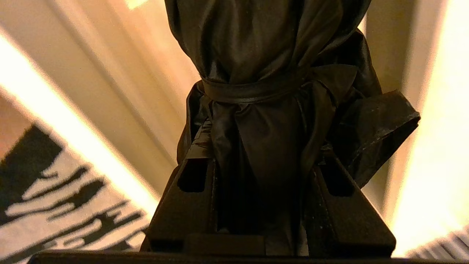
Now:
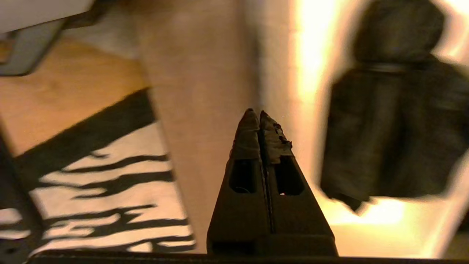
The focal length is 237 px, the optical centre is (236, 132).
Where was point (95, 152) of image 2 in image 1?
[43, 174]
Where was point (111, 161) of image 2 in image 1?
[63, 177]
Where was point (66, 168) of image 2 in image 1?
[24, 197]
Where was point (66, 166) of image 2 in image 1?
[23, 196]
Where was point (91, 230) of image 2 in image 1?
[82, 240]
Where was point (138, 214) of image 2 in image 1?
[118, 214]
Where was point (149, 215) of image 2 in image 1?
[128, 209]
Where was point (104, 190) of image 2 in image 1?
[71, 204]
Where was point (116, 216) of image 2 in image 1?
[99, 221]
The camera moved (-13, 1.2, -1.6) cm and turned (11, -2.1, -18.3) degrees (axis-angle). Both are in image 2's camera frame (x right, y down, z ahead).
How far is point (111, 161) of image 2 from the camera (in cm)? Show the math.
Same point in image 1: (63, 177)
Lens distortion: small
With the camera's turn undone = (63, 177) rotated by (-11, 2.1, 18.3) degrees = (58, 167)
Parallax in x = 58 - 111 = -53 px
Pixels from centre = 58 - 236 = -178 px
Depth = (focal length · move right - pixels from centre · move ahead) / parallax = (237 · (-13) - (-178) · (-1.6)) / (-53) = (-3081 - 284.8) / (-53) = -3365.8 / (-53) = 63.5 cm
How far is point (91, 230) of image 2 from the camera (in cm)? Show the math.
Same point in image 1: (82, 240)
Lens distortion: small
With the camera's turn undone = (82, 240) rotated by (-11, 2.1, 18.3) degrees = (46, 237)
Parallax in x = 46 - 91 = -45 px
Pixels from centre = 46 - 236 = -190 px
Depth = (focal length · move right - pixels from centre · move ahead) / parallax = (237 · (-13) - (-190) · (-1.6)) / (-45) = (-3081 - 304) / (-45) = -3385 / (-45) = 75.2 cm
